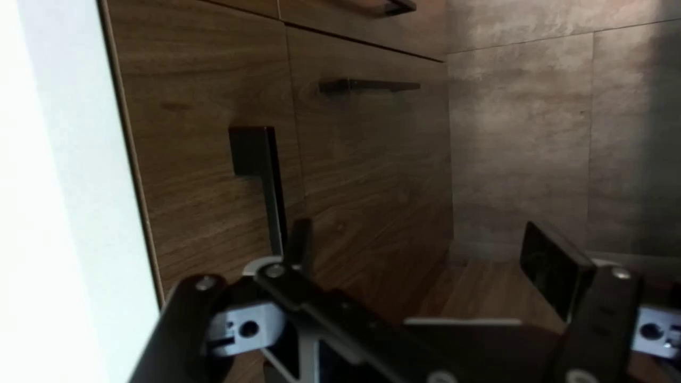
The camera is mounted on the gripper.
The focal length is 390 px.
Find the distance between point 321,252 and the camera. Give it in mm.
394 millimeters

does point 659,341 sit further than 250 millimeters away from the lens
Write 1 for yes and 0 for no.
0

Let me know the depth of the dark bar handle at 258,160. Give it in mm.
264 millimeters

From where this photo was taken, how far away is point 497,74 (mm)?
859 millimeters

How far does point 8,87 lie from the point of view of this shot (mm)?
175 millimeters

how far is the dark bar handle at 258,160 from point 321,252 in real life
Give it in mm.
158 millimeters

Estimate how far from the lens point 397,56 is. Give it in mm.
568 millimeters

